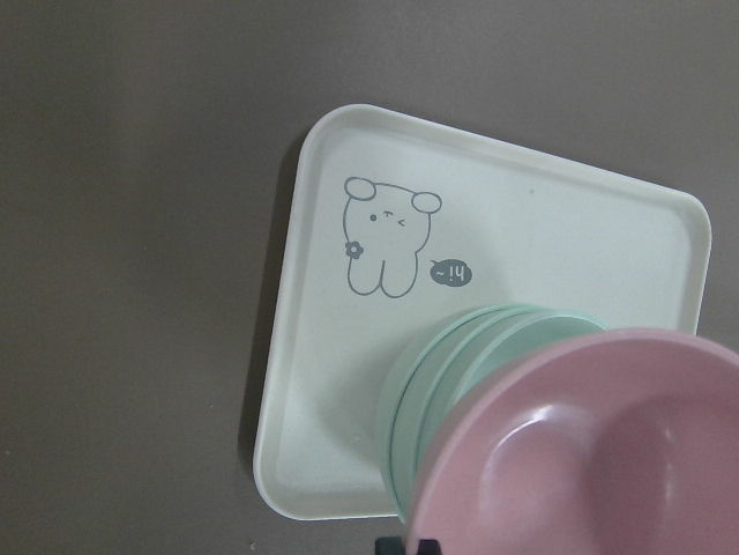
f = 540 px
At what distance from the camera does the spot at pixel column 410, row 337 appear?
a: 154mm b: 633mm c: 312mm d: 1282mm
c
Camera distance of the spot at pixel column 161, row 437?
a: 616mm b: 404mm c: 265mm
c
How far do you reckon the spot at pixel column 140, row 27 is from the spot at pixel column 161, row 437?
a: 194mm b: 313mm
a
Does the camera see the spot at pixel column 545, row 143 from a shorter distance than the spot at pixel column 316, row 44?
a: Yes b: No
b
I'm trying to tell which is farther from the camera, the spot at pixel column 140, row 27 or the spot at pixel column 688, row 342.
a: the spot at pixel column 688, row 342 b: the spot at pixel column 140, row 27
b
Is the spot at pixel column 368, row 531 out past 400mm from the camera?
a: No b: Yes
a
